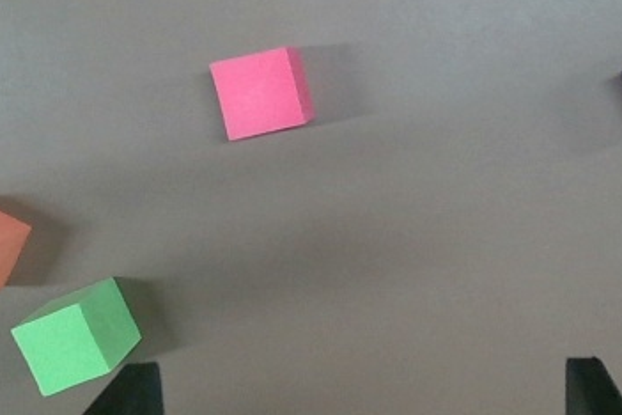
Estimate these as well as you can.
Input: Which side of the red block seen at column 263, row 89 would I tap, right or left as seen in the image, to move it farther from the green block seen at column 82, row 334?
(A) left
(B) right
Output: (A) left
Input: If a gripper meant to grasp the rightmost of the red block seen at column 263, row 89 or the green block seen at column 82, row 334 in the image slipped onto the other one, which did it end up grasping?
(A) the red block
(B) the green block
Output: (B) the green block
